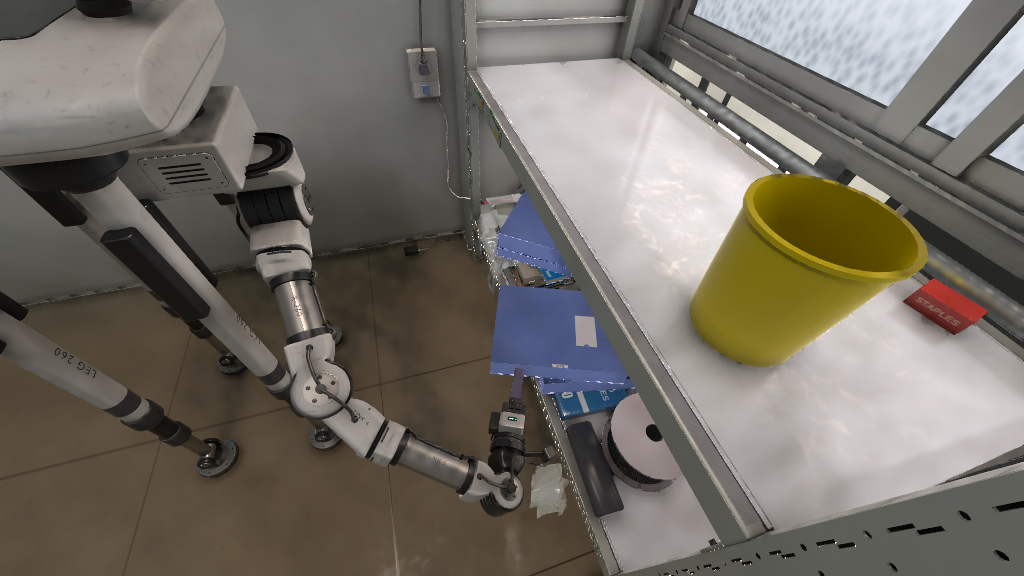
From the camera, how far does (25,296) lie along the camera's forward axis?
4.271 feet

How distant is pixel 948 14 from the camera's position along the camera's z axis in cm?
58.6

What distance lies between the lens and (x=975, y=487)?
0.179 metres

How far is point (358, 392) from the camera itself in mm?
1170

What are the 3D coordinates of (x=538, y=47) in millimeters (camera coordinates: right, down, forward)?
(77, -695, 1079)

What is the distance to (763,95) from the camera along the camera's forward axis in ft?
2.844

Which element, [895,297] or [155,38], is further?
[895,297]

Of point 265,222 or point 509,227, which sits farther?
point 509,227

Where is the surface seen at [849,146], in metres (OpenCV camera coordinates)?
(0.654, -0.274, 0.724)

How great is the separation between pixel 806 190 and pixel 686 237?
7.70 inches

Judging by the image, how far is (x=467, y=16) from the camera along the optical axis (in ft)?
3.045

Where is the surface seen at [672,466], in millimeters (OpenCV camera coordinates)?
(328, 365, 763)

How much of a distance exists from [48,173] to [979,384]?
3.552 ft

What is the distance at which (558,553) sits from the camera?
3.028 ft

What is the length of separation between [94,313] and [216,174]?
132.6cm

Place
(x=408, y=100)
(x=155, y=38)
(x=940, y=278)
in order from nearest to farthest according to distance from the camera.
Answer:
(x=155, y=38)
(x=940, y=278)
(x=408, y=100)

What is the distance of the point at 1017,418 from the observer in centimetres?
42.4

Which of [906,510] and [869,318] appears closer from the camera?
[906,510]

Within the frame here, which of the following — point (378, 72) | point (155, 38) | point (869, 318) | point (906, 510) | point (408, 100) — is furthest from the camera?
point (408, 100)

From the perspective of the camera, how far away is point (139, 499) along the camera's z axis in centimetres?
95.8

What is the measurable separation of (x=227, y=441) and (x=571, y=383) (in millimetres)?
964

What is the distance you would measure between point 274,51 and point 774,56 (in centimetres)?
125.0

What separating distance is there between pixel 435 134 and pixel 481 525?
1.218m
